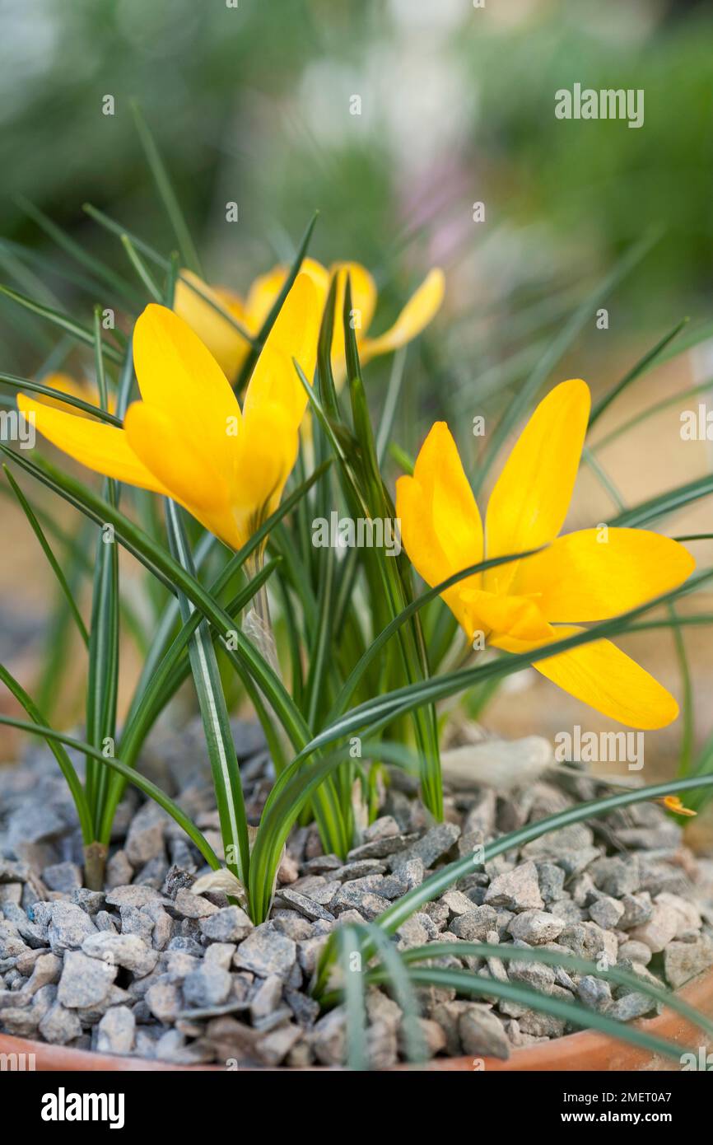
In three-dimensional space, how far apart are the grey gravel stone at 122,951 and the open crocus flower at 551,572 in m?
0.088 m
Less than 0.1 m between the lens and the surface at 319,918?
No
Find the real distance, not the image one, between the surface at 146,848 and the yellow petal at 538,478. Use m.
0.097 m
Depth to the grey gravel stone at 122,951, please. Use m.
0.238 m
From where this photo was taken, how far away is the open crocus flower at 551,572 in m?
0.237 m
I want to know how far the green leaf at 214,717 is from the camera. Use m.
0.248 m
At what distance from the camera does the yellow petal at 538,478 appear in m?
0.242 m
